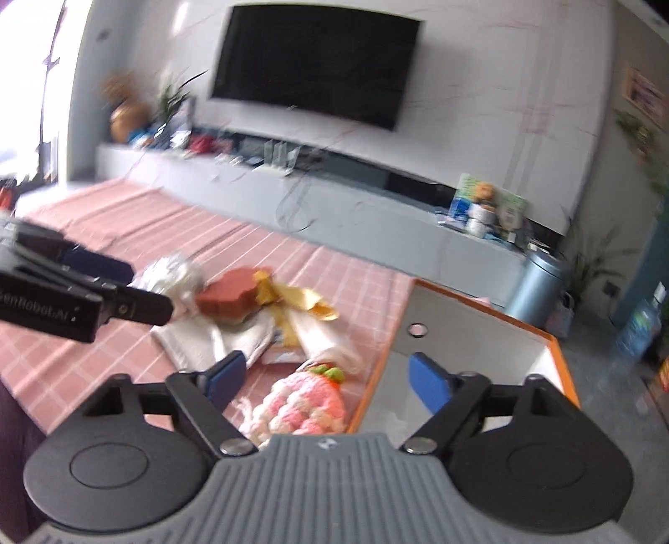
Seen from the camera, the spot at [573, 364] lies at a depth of 121.3 cm.
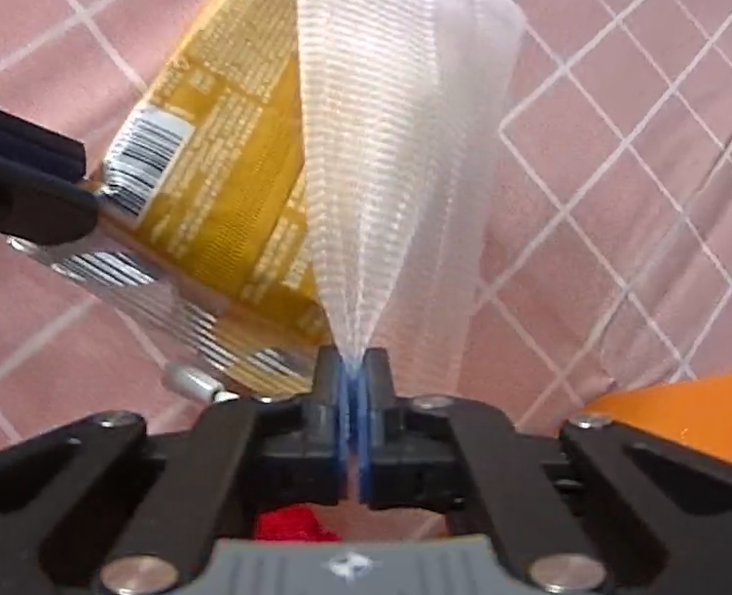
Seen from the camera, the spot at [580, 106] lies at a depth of 25.9 cm.
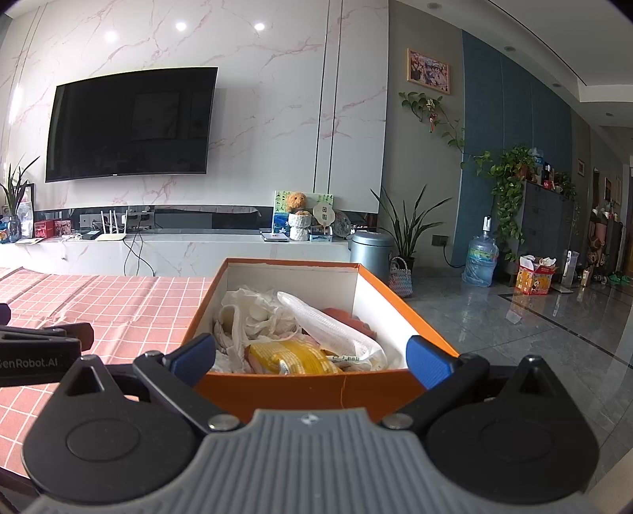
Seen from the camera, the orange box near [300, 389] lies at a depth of 17.5 cm.
